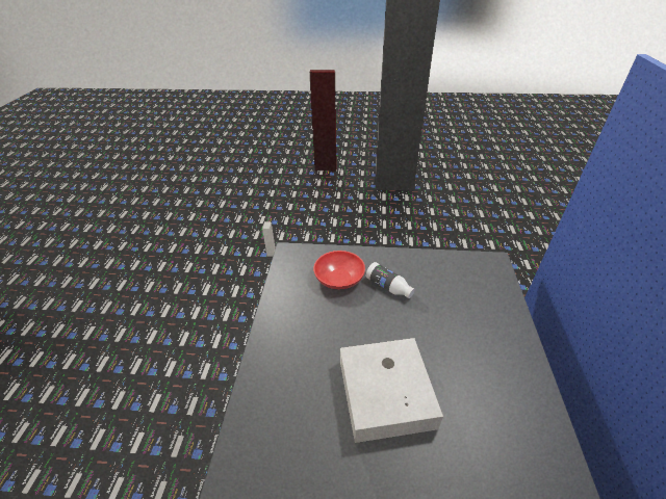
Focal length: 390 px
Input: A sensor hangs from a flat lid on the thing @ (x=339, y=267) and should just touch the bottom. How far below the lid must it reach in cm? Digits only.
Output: 3.9
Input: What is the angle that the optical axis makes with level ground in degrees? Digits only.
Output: 41
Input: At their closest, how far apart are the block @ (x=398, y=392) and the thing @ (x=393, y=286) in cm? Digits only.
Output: 15.9
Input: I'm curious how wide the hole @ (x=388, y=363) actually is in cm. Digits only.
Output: 2.9
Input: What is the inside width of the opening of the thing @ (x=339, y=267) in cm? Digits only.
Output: 14.2
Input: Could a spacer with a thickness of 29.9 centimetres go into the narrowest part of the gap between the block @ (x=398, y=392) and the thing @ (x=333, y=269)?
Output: no
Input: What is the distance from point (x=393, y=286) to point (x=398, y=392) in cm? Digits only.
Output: 32.3
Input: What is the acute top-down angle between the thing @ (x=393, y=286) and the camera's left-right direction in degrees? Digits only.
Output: 42
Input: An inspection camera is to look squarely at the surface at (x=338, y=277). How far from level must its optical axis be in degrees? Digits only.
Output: 90
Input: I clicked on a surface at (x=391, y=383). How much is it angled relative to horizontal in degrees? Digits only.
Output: 0
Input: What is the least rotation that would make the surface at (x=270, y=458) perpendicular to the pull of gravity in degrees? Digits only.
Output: 0
